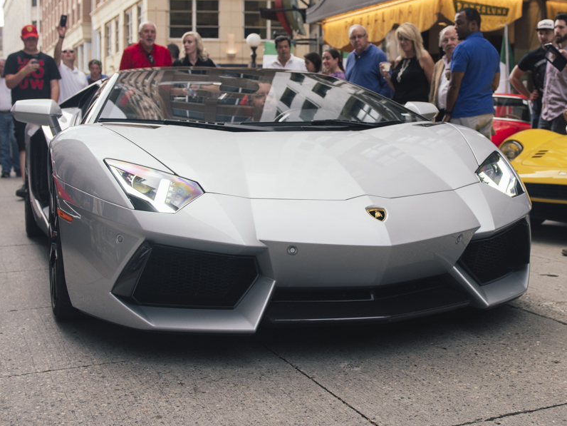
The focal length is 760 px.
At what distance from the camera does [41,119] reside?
4.17 metres

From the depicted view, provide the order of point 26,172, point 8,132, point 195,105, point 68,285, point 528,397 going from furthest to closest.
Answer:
point 8,132
point 26,172
point 195,105
point 68,285
point 528,397

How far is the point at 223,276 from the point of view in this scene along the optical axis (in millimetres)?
2672

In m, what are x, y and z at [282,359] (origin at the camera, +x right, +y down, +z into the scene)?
(0.00, 0.52, 2.78)

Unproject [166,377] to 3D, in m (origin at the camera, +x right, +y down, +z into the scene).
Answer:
(-0.39, 0.55, 2.64)

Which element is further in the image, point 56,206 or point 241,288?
point 56,206

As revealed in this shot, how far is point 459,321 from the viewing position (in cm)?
316

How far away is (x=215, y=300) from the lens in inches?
106

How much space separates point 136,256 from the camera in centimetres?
267

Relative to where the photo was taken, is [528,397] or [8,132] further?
[8,132]

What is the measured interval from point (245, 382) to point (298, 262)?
429mm

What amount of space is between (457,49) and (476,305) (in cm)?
323

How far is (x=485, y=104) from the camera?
5802 mm

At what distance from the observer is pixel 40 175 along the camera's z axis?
4.81 m

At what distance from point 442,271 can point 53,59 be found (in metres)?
6.69

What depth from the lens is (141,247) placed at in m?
2.66

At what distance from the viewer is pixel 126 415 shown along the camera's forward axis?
2334 mm

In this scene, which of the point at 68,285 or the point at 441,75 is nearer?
the point at 68,285

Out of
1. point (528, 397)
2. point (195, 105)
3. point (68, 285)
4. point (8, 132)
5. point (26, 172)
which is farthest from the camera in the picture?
point (8, 132)

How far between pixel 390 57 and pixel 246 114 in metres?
6.81

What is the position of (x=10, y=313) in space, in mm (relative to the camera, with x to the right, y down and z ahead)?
(-1227, 447, 3589)

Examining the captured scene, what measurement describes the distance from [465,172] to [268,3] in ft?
104

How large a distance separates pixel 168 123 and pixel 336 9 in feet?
44.9
